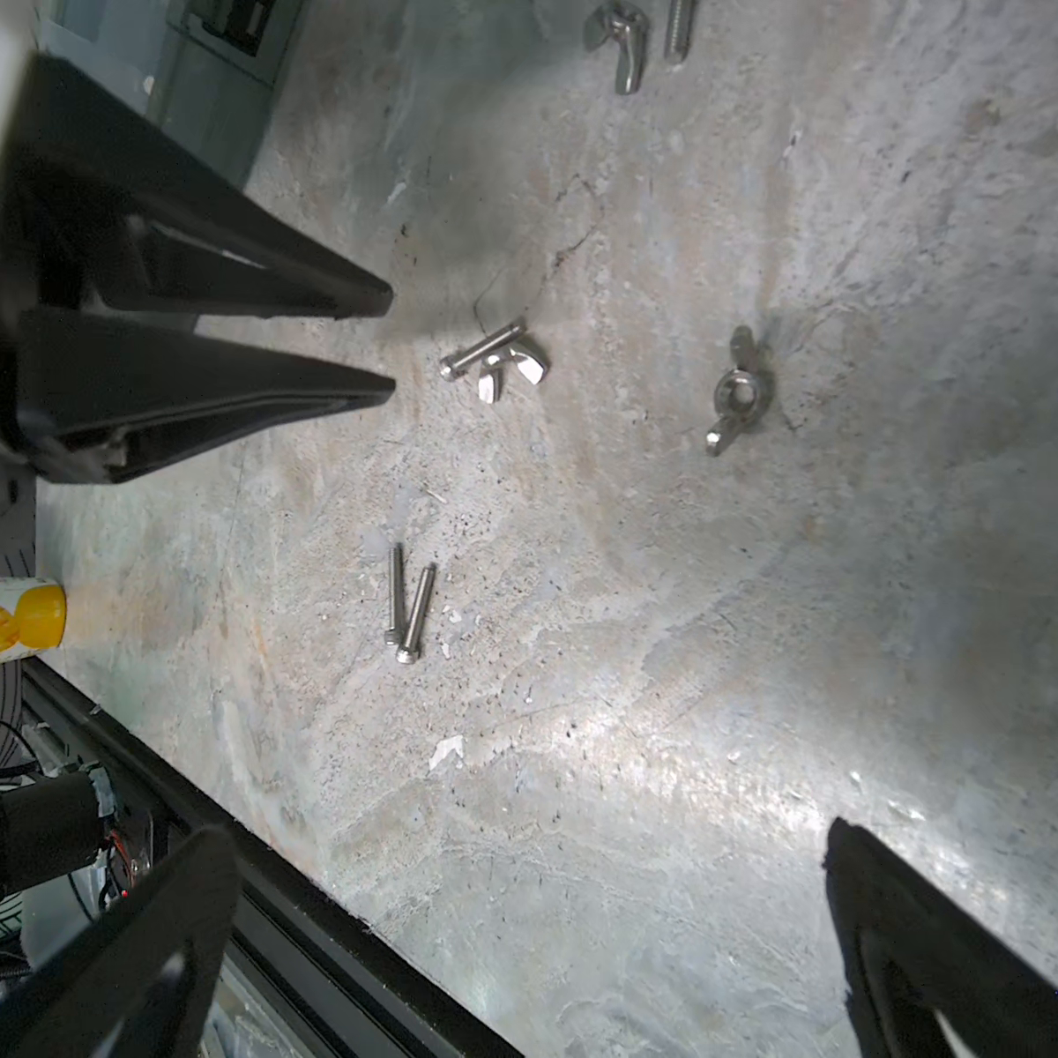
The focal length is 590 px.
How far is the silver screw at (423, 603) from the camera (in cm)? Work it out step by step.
Physical size ≈ 3.7 cm
Opposite edges: (405, 663), (435, 566)
Apparent size = √((435 − 405)² + (663 − 566)²) = 102 px
Depth = focal length × physical size ÷ apparent size = 590 × 3.7 ÷ 102 = 21.4 cm
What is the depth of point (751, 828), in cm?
15.0
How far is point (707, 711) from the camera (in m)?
0.157
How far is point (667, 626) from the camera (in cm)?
16.4
